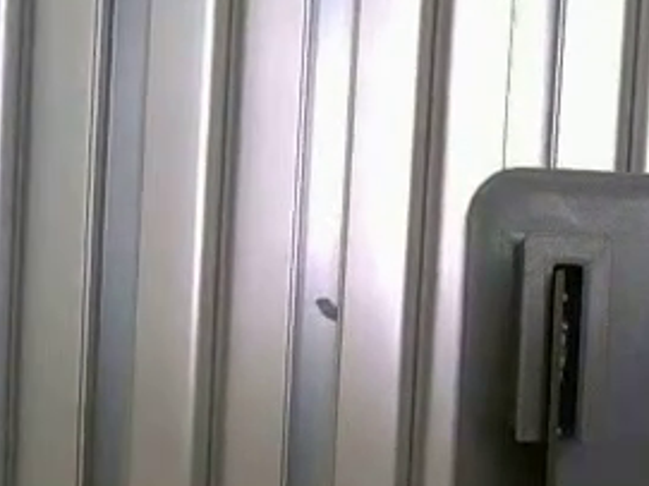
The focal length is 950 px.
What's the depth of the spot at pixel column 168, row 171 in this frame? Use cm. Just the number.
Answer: 19.5
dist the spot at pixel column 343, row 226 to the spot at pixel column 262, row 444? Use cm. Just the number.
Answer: 4.6
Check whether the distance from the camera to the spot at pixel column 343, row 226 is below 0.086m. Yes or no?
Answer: no
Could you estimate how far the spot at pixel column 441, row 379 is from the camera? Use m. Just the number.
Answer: 0.184
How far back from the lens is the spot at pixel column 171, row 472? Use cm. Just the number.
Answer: 18.9
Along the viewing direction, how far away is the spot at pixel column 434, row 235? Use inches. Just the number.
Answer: 7.4
